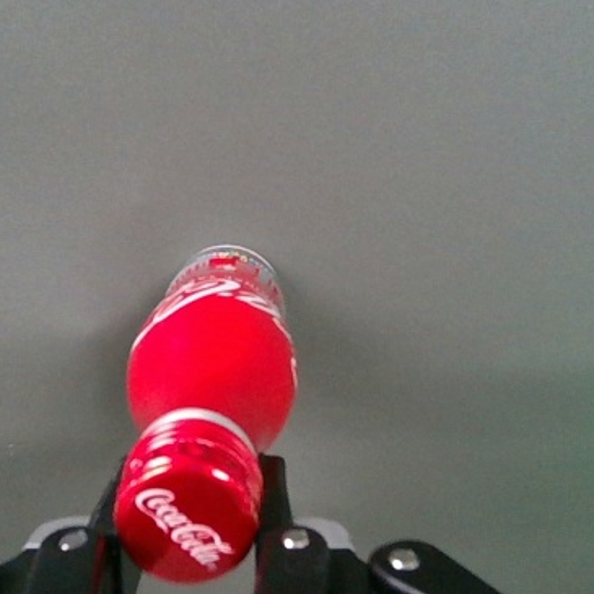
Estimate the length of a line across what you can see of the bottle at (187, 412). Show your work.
True size ≈ 4.0 cm
Edges: (130, 407), (284, 421)
Size in pixels = sqrt((284 - 130)^2 + (421 - 407)^2) = 155 px
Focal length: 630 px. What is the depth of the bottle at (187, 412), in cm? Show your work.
Distance from the camera = focal length * true size / size in pixels = 630 * 4.0 / 155 = 16.3 cm
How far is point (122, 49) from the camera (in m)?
0.271
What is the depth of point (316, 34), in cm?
27.2
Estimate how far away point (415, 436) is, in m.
0.312
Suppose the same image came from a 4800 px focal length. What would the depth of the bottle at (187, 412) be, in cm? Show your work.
Distance from the camera = focal length * true size / size in pixels = 4800 * 4.0 / 155 = 123.9 cm
